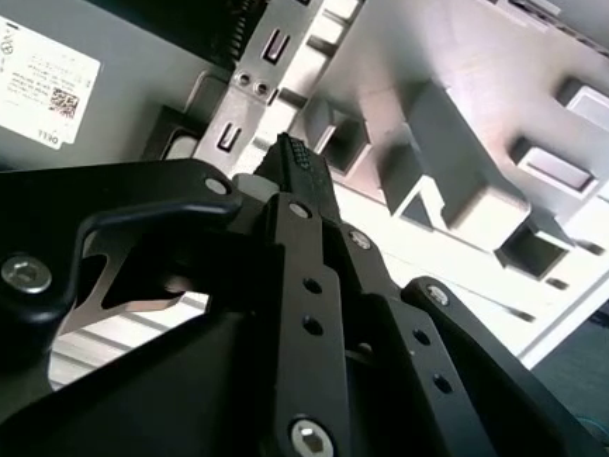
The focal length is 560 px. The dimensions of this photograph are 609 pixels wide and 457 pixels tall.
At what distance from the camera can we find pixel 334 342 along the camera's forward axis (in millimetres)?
87

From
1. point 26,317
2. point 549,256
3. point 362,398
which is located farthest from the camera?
point 549,256

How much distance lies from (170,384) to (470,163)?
22.6 cm

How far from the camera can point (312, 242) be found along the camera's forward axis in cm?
11.2

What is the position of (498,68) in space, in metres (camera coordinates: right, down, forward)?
(0.122, -0.102, 0.360)

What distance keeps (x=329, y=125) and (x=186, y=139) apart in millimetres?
149

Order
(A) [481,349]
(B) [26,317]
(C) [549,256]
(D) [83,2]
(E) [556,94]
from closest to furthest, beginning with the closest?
(B) [26,317] < (A) [481,349] < (D) [83,2] < (E) [556,94] < (C) [549,256]

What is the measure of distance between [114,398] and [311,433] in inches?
0.97

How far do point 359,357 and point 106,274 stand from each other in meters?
0.047

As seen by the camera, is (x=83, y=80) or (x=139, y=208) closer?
(x=139, y=208)

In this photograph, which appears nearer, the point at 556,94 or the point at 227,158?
the point at 227,158

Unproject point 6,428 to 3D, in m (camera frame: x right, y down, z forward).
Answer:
(-0.033, 0.022, 0.059)

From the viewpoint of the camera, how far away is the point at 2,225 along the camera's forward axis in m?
0.079

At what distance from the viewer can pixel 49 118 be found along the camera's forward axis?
20.7 cm

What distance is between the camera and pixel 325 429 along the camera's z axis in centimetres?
7.0

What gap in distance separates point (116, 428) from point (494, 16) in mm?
345

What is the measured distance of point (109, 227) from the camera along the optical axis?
0.092 m

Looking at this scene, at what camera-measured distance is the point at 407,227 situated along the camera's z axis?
0.434 metres

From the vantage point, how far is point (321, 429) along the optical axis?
2.76 inches

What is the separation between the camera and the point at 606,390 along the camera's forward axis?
1726 mm

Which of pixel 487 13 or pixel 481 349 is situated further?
pixel 487 13

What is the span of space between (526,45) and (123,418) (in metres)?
0.355

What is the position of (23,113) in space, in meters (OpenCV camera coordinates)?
(-0.109, -0.045, 0.205)
